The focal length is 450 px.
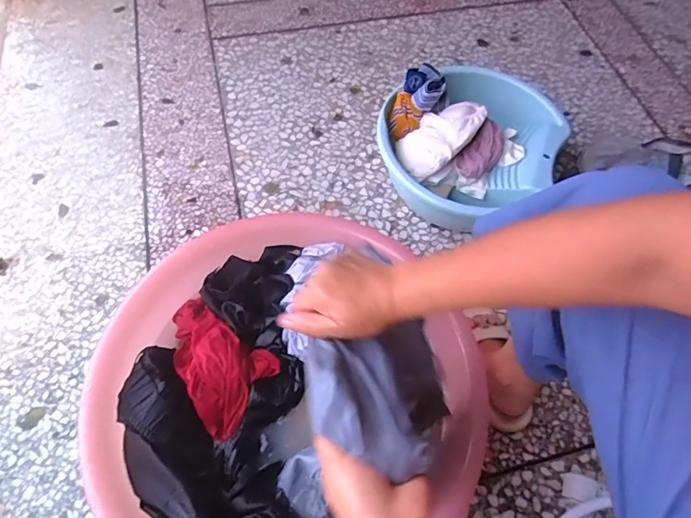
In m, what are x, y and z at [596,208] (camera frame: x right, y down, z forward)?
(0.179, -0.036, 0.318)

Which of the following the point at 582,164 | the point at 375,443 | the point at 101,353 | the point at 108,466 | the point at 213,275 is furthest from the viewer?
the point at 582,164

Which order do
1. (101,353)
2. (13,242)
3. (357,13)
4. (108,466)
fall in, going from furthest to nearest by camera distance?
1. (357,13)
2. (13,242)
3. (101,353)
4. (108,466)

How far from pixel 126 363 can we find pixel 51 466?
0.22 m

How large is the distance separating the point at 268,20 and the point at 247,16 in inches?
2.30

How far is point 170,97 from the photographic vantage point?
1026mm

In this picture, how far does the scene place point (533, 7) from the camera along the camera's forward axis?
1.20 meters

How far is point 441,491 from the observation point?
2.182 ft

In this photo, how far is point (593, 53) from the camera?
1.14 metres

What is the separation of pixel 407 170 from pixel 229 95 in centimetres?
49.7

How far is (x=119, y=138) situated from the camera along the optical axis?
0.96 meters

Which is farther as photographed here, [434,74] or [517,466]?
[434,74]

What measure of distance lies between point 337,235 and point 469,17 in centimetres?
85.9

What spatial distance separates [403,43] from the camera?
1.13 meters

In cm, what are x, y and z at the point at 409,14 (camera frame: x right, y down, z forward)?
(17.3, -65.6, 119.5)

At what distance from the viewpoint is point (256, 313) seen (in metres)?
0.64

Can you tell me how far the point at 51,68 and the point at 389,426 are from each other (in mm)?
1166

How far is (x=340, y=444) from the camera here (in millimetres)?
343

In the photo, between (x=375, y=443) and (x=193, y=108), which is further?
(x=193, y=108)

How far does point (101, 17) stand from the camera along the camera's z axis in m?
1.16

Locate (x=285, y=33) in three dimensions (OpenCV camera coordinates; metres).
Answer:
(-0.156, -0.582, 1.148)

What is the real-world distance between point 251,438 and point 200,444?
65mm

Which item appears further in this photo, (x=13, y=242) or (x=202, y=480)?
(x=13, y=242)
